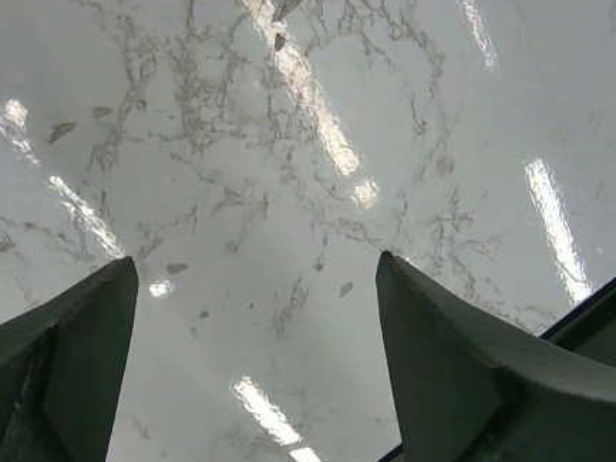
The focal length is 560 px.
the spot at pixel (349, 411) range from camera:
37.9 cm
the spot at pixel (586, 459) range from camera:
5.9 cm
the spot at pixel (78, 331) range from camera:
10.1 cm
